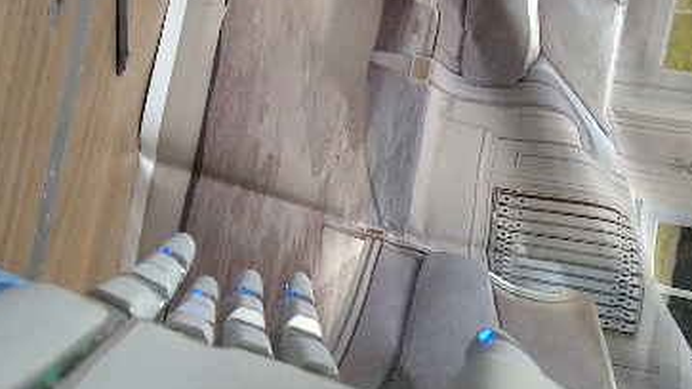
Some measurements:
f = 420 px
**Could you estimate how far pixel 315,163 is from the camera in centimetres? A rough figure will do. Spell it out.**
forty-eight centimetres

**Could you estimate how far pixel 355,180 is from the camera in centimetres? A rough figure will do. Spell it out.**
forty-nine centimetres

**Could you estimate how far pixel 14,124 is from the camera in centimetres? A rough figure will do. Spell it out.**
twenty centimetres

**Could you estimate how far pixel 464,306 is from the camera in centimetres? A rough figure will do. Spell it out.**
forty-eight centimetres

**Could you estimate how far pixel 342,56 is from the camera in centimetres? A rough figure will do. Spell it out.**
fifty centimetres

**Could you estimate how far pixel 519,296 is from the camera in centimetres? A rough figure will do. Spell it out.**
fifty-one centimetres

